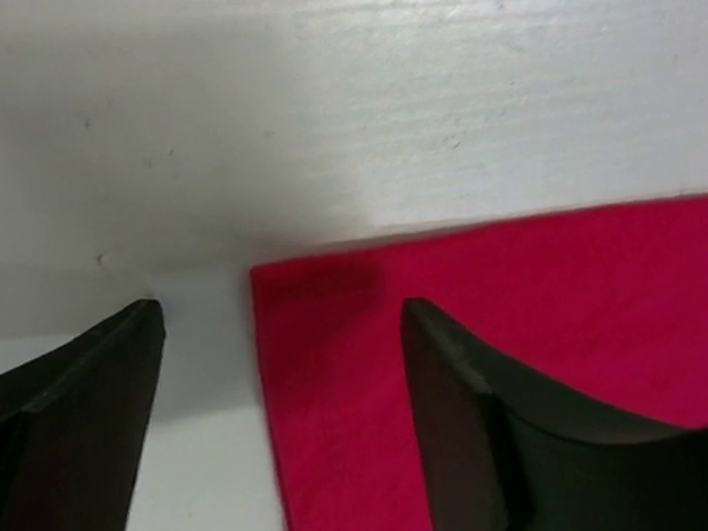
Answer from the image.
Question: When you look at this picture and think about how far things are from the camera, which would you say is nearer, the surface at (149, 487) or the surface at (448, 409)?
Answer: The surface at (448, 409), it seems.

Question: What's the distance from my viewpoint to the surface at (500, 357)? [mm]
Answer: It's 105 mm away.

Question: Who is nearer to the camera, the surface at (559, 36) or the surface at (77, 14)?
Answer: The surface at (77, 14), I think.

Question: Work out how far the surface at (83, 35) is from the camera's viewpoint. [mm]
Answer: Close to 112 mm.

